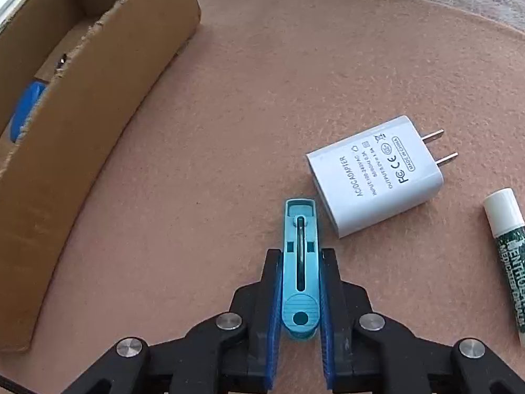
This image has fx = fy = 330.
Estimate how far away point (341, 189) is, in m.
0.123
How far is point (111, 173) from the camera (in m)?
0.164
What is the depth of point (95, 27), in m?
0.120
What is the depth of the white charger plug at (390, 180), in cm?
13.3
